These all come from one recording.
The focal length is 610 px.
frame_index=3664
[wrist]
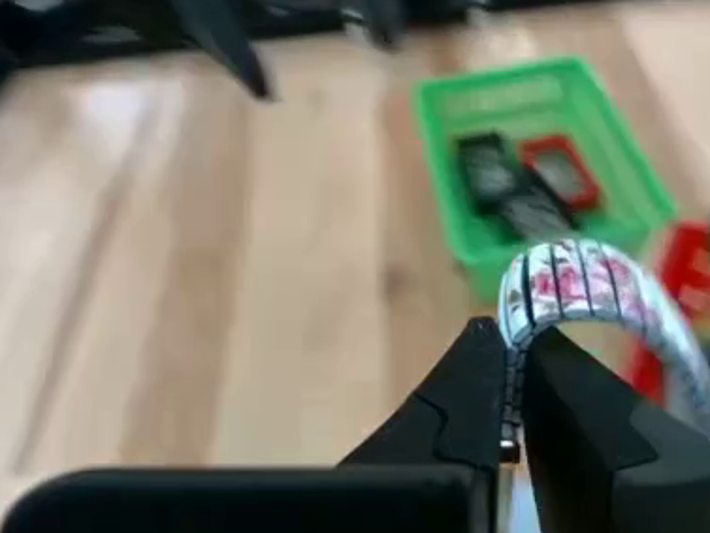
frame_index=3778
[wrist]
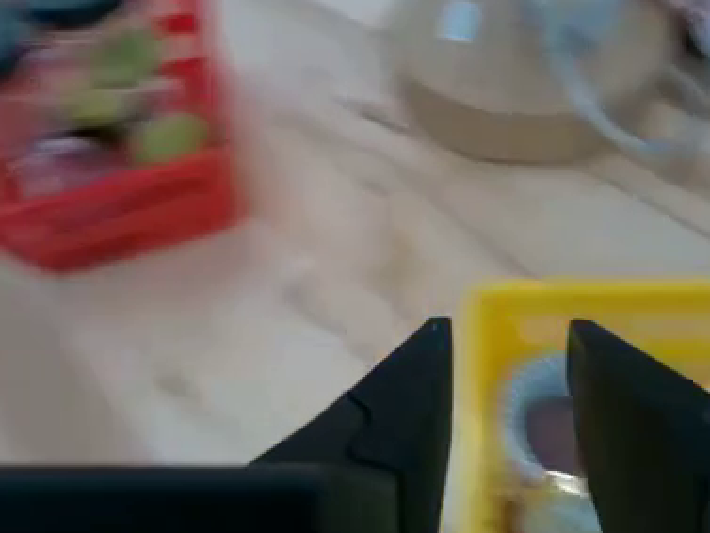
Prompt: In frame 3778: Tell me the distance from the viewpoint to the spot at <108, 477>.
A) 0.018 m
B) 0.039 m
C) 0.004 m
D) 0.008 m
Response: B

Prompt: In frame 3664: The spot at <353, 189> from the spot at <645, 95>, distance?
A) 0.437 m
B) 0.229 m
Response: B

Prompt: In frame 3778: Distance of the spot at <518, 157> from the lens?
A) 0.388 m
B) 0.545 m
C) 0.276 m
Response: C

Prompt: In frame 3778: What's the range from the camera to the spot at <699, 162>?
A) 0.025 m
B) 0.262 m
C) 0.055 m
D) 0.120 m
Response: B

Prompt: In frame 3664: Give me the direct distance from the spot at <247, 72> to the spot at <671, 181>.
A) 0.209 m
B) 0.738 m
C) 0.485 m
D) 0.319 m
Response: D

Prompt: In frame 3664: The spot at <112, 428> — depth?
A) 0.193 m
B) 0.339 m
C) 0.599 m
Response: B

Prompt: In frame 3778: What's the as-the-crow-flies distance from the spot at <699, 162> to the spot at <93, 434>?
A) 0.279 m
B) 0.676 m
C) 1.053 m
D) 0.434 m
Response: A

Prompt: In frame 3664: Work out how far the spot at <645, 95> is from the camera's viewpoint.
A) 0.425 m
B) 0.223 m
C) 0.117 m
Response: A

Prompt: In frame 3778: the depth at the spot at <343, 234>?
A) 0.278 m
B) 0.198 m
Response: A

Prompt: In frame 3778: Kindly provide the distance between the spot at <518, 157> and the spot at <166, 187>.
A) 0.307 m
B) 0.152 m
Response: B

